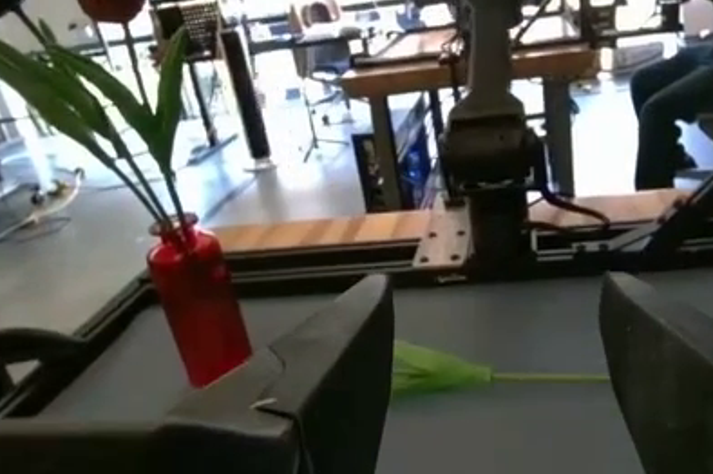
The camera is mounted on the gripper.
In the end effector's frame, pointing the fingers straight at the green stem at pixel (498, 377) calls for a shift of 3.0 cm to the right and 20.8 cm down.
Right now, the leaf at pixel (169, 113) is 37.0 cm from the gripper tips.
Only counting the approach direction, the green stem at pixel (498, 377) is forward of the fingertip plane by 25.6 cm.
